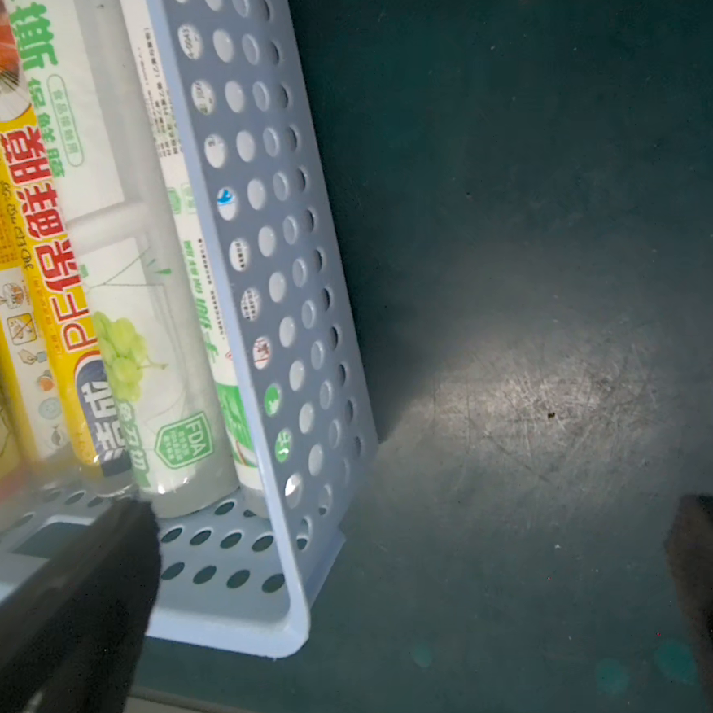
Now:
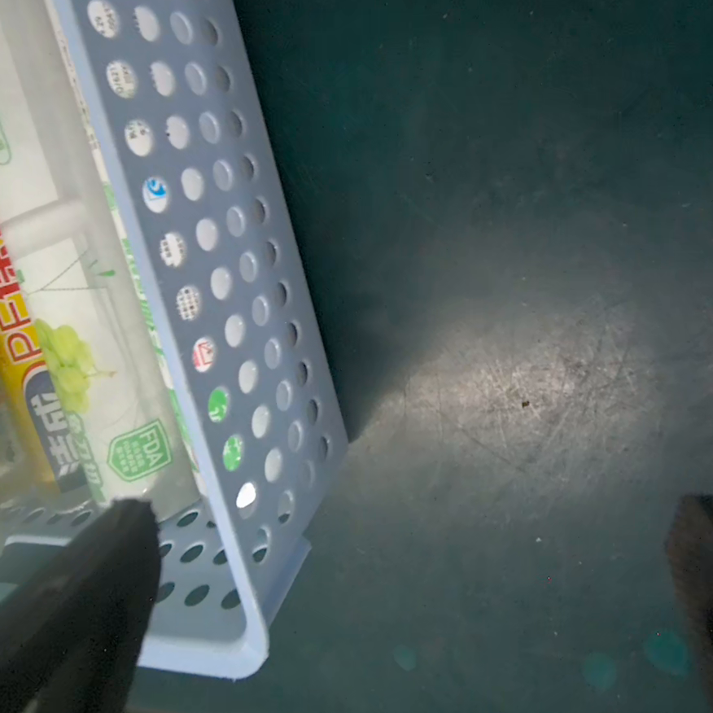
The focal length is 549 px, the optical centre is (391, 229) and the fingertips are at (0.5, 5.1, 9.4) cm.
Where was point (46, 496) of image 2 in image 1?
[89, 480]
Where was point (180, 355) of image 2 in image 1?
[245, 351]
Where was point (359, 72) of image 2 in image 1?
[407, 96]
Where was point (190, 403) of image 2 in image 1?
[252, 396]
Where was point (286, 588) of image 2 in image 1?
[324, 576]
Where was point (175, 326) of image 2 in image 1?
[241, 325]
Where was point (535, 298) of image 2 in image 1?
[566, 315]
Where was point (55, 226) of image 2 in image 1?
[120, 226]
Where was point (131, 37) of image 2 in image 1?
[211, 58]
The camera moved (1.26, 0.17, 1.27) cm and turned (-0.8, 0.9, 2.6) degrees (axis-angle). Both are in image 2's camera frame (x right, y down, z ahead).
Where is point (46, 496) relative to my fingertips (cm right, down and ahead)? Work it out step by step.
In image 1: (89, 480)
Lens distortion: small
Corrected for the turn = (89, 480) rotated by (0.8, -0.9, -2.6) degrees = (91, 487)
Parallax in x = 91 − 46 = 45 px
Pixels from centre = 91 − 391 = -300 px
Depth = (focal length × move right − pixels from centre × move ahead) / parallax = (549 × 1.26 − (-300) × 1.27) / 45 = (691.74 − (-381)) / 45 = 1072.74 / 45 = 23.8 cm
Right of the camera ≈ -15.1 cm
Down from the camera ≈ 10.9 cm
Offset = (right, down, depth) − fingertips = (-15.1, 10.9, 23.8) − (0.5, 5.1, 9.4) = (-15.6, 5.8, 14.4) cm
If I closed now, would that point be between the fingertips? no
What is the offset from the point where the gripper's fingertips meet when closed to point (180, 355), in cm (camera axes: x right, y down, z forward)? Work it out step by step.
In image 1: (245, 351)
Lens distortion: small
Corrected for the turn = (245, 351) rotated by (0.8, -0.9, -2.6) degrees = (242, 350)
Parallax in x = 242 − 180 = 62 px
Pixels from centre = 242 − 391 = -149 px
Depth = (focal length × move right − pixels from centre × move ahead) / parallax = (549 × 1.26 − (-149) × 1.27) / 62 = (691.74 − (-189.23)) / 62 = 880.97 / 62 = 14.2 cm
Right of the camera ≈ -5.5 cm
Down from the camera ≈ 3.0 cm
Offset = (right, down, depth) − fingertips = (-5.5, 3.0, 14.2) − (0.5, 5.1, 9.4) = (-6.0, -2.1, 4.8) cm
If I closed now, would that point be between the fingertips? no
